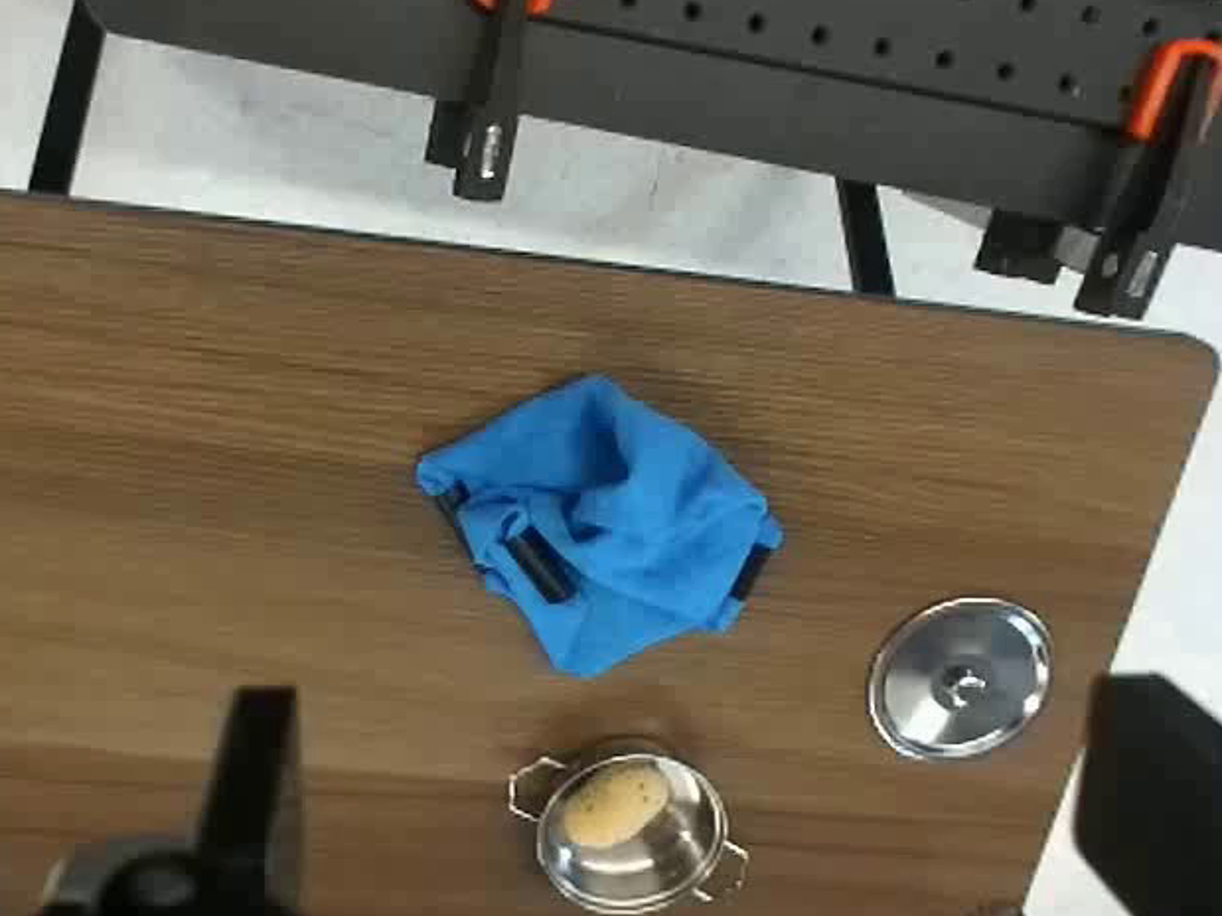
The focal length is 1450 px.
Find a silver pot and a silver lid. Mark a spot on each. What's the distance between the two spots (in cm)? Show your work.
Silver pot: at (624, 808), depth ≈ 76.5 cm
Silver lid: at (958, 680), depth ≈ 75.7 cm
Offset across the image ≈ 18.6 cm
Depth offset = 76.5 − 75.7 = 0.8 cm
Straight-line distance = √(offset across the image² + depth offset²) = √(18.6² + 0.8²) = 18.6 cm
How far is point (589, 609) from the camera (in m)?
0.707
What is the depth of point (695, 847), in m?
0.778
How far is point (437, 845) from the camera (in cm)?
77.7
